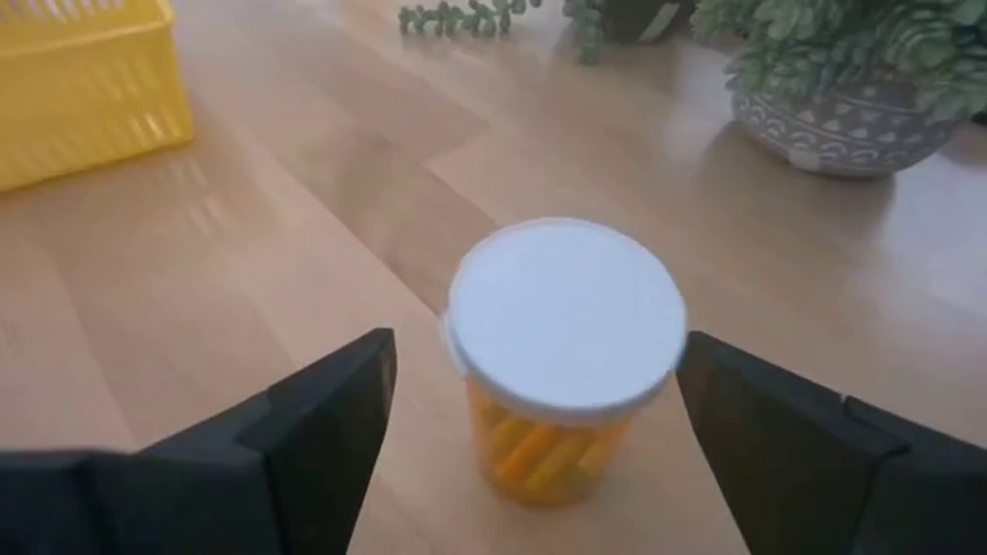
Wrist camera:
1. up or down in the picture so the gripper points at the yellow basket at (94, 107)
up
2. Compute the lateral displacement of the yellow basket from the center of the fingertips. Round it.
left: 17 centimeters
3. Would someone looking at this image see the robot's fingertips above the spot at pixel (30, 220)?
no
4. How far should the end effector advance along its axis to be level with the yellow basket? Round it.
roughly 12 centimeters
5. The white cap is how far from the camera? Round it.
roughly 9 centimeters
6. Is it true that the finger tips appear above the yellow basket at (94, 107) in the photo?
no
